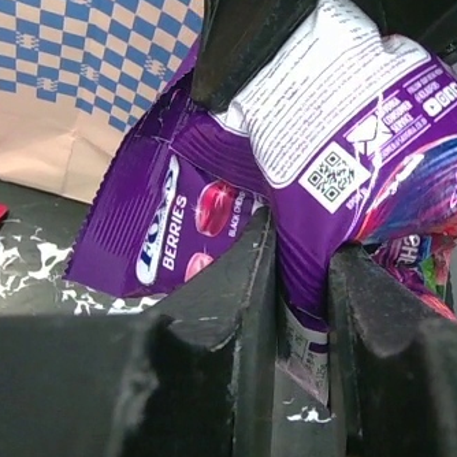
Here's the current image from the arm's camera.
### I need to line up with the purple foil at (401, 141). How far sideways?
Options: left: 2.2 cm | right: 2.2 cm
right: 2.2 cm

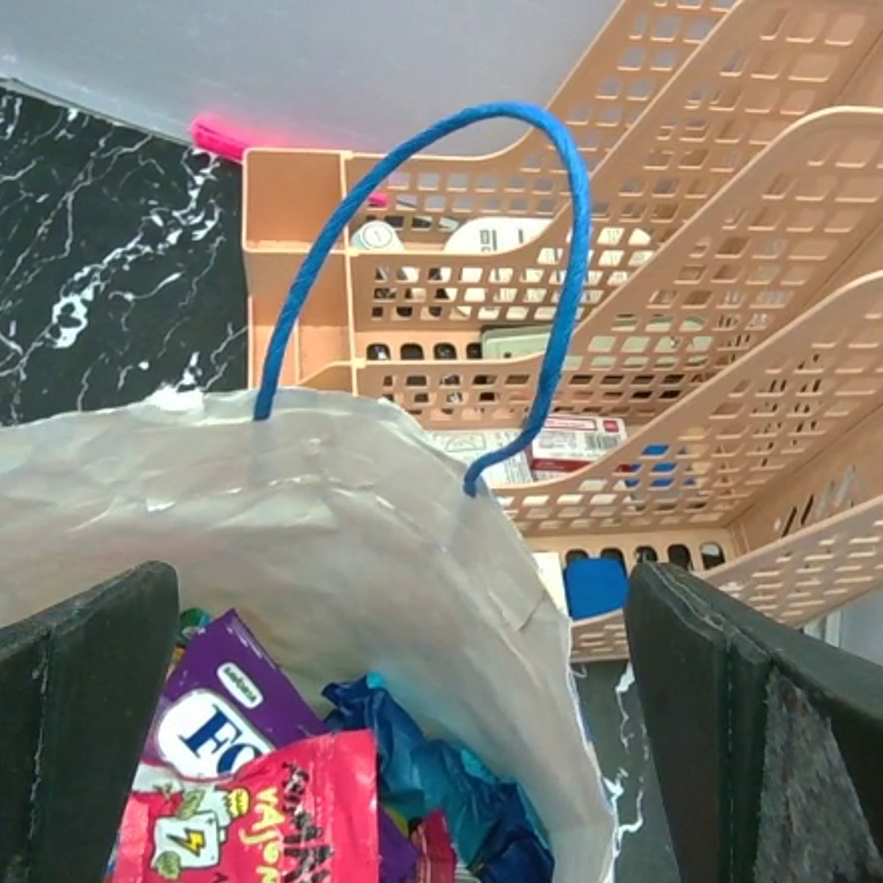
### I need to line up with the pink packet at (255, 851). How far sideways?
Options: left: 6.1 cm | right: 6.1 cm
left: 6.1 cm

